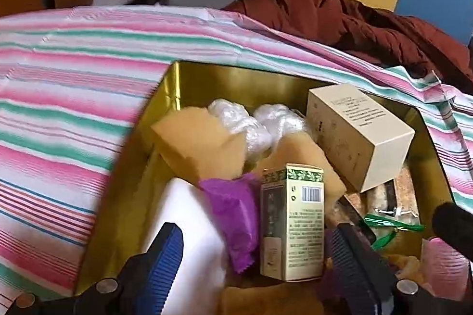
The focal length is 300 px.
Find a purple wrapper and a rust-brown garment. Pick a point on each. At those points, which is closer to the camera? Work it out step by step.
Purple wrapper: pixel (234, 217), depth ≈ 18.5 cm
Rust-brown garment: pixel (383, 29), depth ≈ 53.4 cm
Compare the depths: 18.5 < 53.4
Closer to the camera: purple wrapper
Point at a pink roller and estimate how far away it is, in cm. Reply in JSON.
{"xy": [448, 270], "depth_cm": 16.7}
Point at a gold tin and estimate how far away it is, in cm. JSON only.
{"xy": [215, 75], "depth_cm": 29.7}
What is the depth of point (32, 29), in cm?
39.7
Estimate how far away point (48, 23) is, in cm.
41.1
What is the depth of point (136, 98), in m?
0.317
